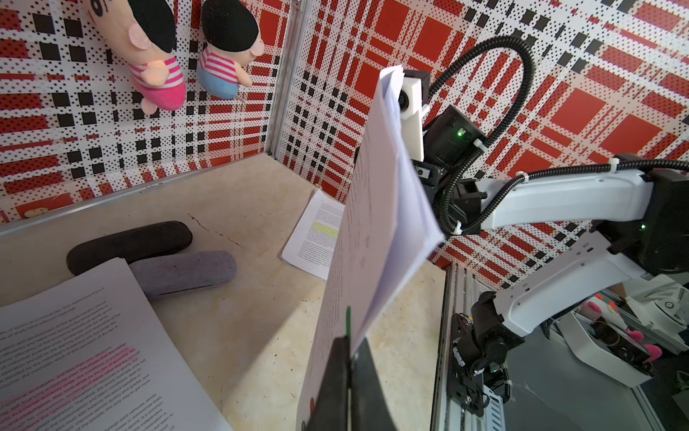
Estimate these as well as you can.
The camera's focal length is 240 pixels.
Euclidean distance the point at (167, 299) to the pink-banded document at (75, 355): 0.108 m
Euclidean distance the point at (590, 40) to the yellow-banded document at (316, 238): 0.701 m
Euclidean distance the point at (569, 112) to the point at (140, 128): 0.938 m
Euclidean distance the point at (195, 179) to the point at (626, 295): 1.503 m
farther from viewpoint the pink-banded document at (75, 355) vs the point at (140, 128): The point at (140, 128)
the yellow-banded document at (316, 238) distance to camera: 0.626 m
